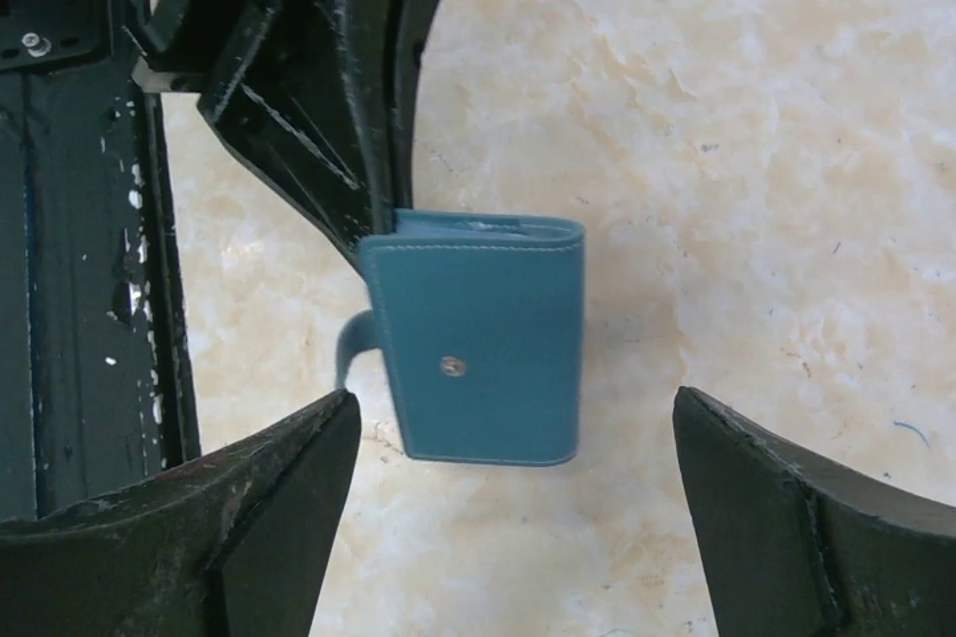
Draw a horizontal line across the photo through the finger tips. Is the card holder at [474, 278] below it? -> no
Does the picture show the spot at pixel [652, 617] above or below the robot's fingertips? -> below
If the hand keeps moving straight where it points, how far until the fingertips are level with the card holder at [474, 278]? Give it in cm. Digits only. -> 5.2
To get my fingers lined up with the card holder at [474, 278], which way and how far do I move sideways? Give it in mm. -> left 14
